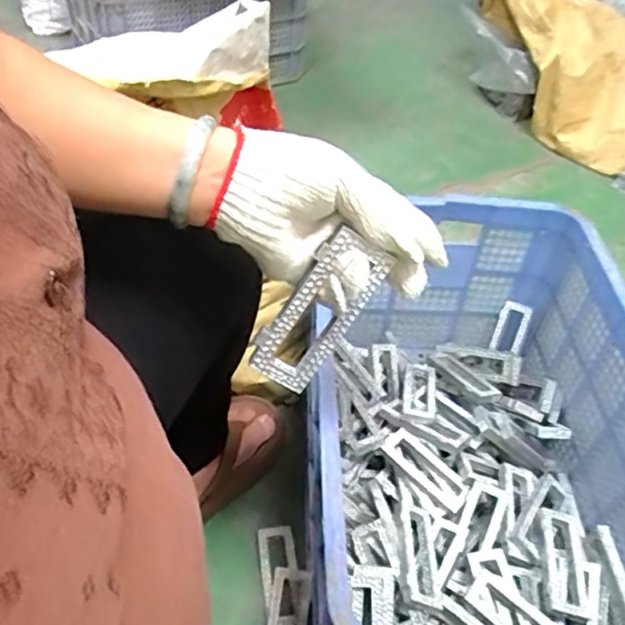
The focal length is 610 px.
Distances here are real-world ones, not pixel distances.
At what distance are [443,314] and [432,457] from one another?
23.0 centimetres

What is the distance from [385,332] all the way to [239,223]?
0.589 meters

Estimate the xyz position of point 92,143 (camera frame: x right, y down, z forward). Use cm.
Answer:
(-12.7, -9.7, 35.2)

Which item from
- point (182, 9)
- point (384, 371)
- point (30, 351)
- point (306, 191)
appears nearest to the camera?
point (30, 351)

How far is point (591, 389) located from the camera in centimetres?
72.7

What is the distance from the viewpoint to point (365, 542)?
0.679 meters

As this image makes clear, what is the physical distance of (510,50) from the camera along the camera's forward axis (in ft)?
4.642

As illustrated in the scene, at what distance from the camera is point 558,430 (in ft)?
2.493

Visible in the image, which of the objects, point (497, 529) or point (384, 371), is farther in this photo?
point (384, 371)

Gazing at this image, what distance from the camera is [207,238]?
0.540 meters

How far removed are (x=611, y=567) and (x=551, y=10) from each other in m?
1.132

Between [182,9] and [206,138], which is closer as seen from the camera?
[206,138]

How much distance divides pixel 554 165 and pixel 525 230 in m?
0.679

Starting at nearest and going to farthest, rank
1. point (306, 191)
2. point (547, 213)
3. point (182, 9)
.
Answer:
point (306, 191) → point (547, 213) → point (182, 9)

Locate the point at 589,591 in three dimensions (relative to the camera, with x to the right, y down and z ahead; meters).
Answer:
(0.294, 0.297, 0.645)

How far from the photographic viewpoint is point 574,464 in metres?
0.765

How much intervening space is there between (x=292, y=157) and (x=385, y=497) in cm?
52.1

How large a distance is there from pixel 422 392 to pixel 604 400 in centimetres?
23.0

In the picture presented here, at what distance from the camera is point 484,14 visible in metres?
1.525

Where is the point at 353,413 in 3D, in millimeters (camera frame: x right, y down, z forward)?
(54, 133, 797)

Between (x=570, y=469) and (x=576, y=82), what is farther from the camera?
(x=576, y=82)

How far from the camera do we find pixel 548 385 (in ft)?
2.651

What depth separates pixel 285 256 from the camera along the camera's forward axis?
362 mm
